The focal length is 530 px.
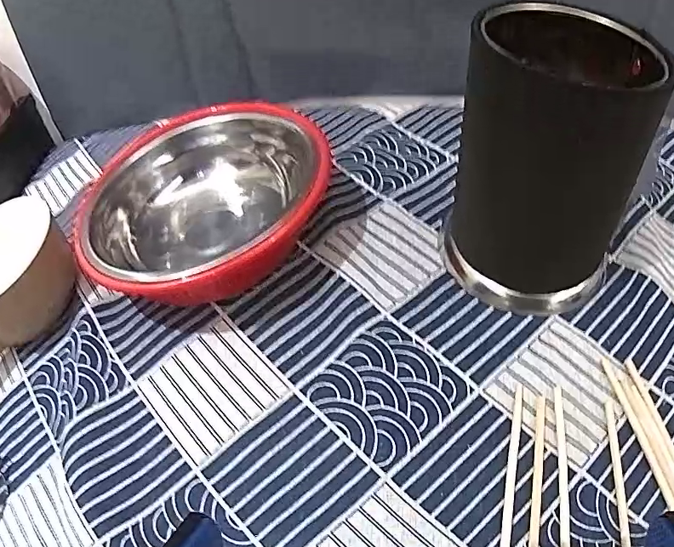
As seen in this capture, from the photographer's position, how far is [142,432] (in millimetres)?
294

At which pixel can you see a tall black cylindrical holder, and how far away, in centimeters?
(556, 149), 22.8 centimeters

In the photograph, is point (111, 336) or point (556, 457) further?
point (111, 336)

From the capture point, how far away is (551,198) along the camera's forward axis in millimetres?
252

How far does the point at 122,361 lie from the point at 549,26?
13.23 inches

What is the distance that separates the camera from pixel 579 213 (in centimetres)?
25.6

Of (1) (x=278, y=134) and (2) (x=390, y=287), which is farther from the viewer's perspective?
(1) (x=278, y=134)

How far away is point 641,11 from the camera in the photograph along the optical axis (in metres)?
0.36

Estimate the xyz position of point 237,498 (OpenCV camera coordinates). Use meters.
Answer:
(-0.057, 0.118, 0.261)

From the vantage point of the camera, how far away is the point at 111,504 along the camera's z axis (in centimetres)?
26.5

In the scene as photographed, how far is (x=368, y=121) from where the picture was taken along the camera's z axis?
45.6 cm

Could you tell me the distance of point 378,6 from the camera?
1.319 feet

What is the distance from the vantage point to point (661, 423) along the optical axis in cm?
25.1

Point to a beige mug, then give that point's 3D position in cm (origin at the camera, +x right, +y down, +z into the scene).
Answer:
(8, 276), at (-22.1, -0.9, 30.2)

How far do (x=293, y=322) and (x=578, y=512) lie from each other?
8.04 inches

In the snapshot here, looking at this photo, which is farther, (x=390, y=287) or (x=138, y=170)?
(x=138, y=170)

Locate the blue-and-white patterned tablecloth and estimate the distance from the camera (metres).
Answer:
[348, 464], 0.267 metres

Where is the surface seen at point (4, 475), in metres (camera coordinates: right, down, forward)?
(-0.232, 0.119, 0.284)

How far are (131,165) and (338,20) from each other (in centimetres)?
20.5

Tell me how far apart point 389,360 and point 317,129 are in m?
0.17
